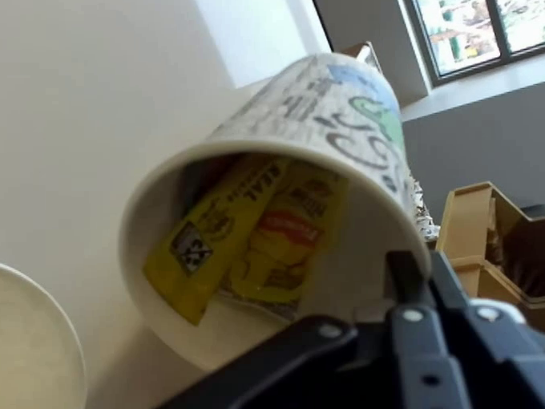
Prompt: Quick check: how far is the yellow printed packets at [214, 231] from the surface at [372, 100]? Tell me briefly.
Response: They're about 66 mm apart.

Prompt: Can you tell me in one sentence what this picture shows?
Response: A black robotic gripper is at a tipped paper cup with yellow packets inside, with another round white rim at the left and a window and a tan container in the background.

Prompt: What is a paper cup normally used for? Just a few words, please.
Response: Holding drinks

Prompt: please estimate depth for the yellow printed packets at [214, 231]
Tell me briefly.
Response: 183 mm.

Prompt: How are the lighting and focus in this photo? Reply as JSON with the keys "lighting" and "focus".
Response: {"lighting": "bright, with a window in view and a light patch on the white surface", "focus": "slightly soft"}

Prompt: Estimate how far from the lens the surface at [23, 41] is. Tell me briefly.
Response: The depth is 375 mm.

